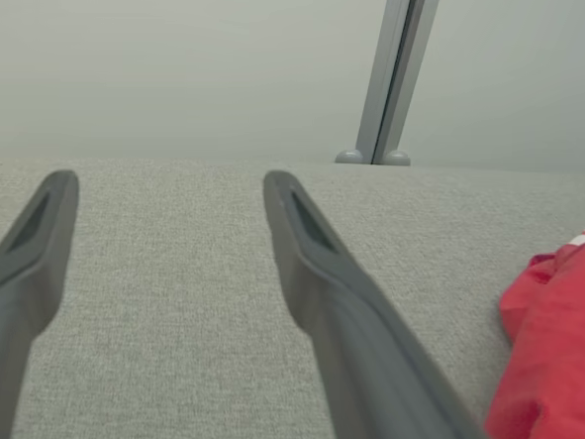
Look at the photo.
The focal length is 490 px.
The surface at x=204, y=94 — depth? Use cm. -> The camera is 66.9 cm from the surface at x=204, y=94.
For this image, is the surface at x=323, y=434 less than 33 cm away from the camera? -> Yes
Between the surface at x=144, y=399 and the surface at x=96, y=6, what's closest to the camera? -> It looks like the surface at x=144, y=399 is nearer.
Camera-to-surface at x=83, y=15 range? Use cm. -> 57.8 cm, roughly.
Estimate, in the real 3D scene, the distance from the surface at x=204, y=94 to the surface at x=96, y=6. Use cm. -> Roughly 19.1 cm in a straight line.
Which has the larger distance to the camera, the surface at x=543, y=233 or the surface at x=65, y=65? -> Looks like the surface at x=65, y=65.
